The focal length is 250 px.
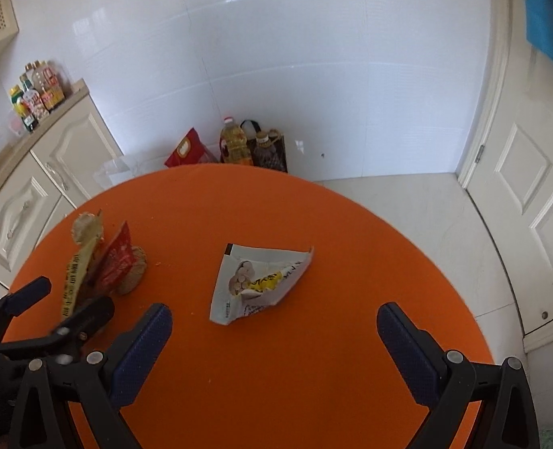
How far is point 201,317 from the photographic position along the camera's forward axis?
145 mm

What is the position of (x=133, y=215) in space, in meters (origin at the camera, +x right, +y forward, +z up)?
(-0.143, 0.218, 0.010)

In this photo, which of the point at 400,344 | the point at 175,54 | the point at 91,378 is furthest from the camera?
the point at 175,54

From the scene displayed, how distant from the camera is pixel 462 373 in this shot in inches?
2.07

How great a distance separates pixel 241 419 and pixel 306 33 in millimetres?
979

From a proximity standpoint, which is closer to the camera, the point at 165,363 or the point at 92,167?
the point at 165,363

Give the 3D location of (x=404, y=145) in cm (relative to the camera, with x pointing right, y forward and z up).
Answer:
(62.3, 105.4, 38.9)

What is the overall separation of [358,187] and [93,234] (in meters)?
1.168

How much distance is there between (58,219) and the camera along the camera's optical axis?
633mm

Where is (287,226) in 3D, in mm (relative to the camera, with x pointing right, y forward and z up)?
(8, 182, -1)

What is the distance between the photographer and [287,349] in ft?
0.417

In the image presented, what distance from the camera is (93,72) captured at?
2.235ft

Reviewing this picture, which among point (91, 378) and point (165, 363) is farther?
point (165, 363)

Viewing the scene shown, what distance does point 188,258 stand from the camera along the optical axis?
0.176 metres

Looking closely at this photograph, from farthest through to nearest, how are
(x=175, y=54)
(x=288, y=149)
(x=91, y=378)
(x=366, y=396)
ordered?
1. (x=288, y=149)
2. (x=175, y=54)
3. (x=366, y=396)
4. (x=91, y=378)

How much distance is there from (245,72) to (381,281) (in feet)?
2.989

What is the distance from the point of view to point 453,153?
1.059m

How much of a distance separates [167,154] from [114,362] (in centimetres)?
117.7

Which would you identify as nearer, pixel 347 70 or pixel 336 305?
pixel 336 305

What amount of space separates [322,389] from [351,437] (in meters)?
0.034

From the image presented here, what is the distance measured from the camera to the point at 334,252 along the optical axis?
0.531 feet

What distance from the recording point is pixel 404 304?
0.131 metres

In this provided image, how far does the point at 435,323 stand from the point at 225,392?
0.431ft
